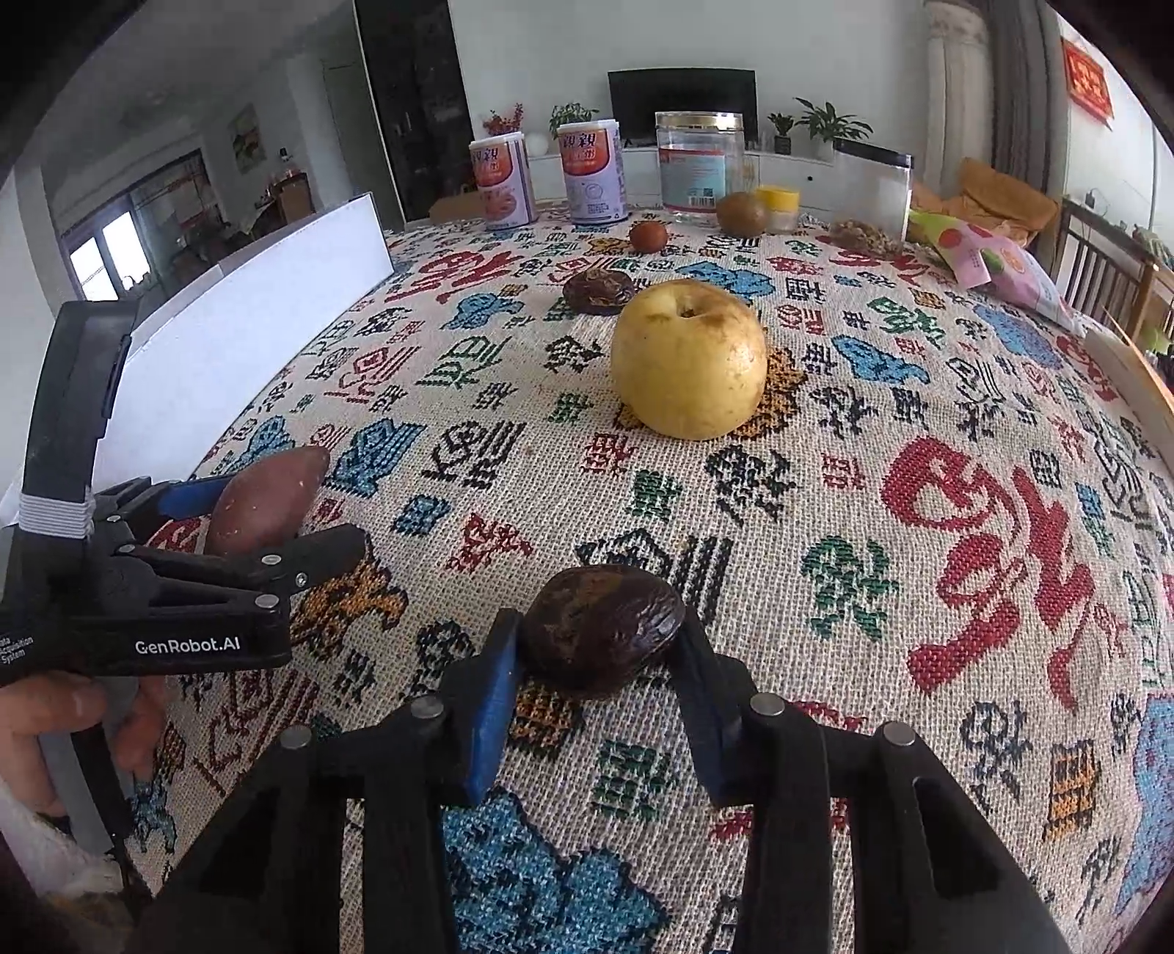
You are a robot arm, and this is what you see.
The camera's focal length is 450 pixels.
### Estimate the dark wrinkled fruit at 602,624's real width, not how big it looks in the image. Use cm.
Approx. 3.5 centimeters

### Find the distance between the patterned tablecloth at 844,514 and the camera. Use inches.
Approx. 5.8 inches

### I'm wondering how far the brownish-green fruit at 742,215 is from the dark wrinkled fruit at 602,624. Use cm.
Approx. 39.5 centimeters

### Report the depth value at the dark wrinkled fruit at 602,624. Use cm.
Approx. 10.1 centimeters

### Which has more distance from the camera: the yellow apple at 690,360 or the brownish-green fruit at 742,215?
The brownish-green fruit

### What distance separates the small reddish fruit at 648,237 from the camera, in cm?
Approx. 32.3 centimeters

